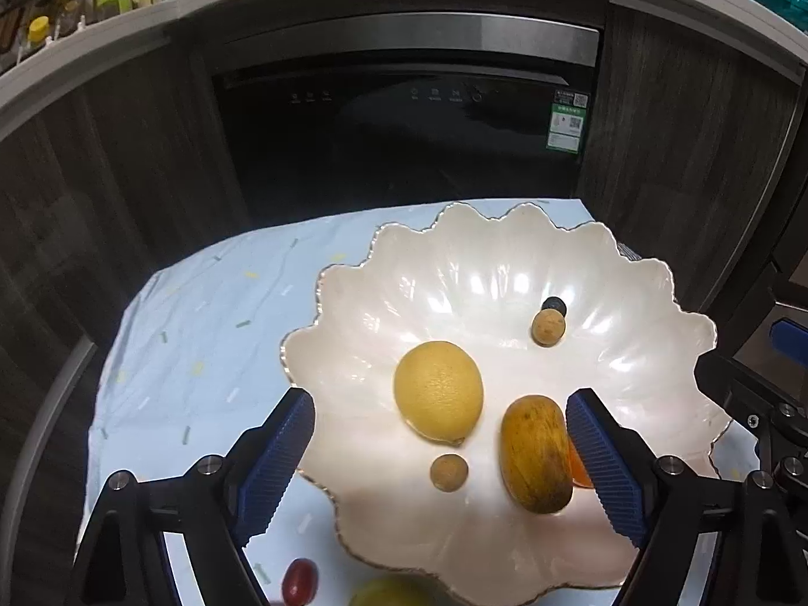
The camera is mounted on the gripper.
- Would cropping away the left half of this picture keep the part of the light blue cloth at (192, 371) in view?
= no
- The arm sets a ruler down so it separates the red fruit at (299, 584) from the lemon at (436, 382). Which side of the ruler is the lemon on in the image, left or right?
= right
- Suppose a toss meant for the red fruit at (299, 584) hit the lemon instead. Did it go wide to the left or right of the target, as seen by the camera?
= right
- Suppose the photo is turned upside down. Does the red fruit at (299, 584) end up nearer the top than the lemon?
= yes
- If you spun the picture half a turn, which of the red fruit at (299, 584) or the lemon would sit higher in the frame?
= the red fruit
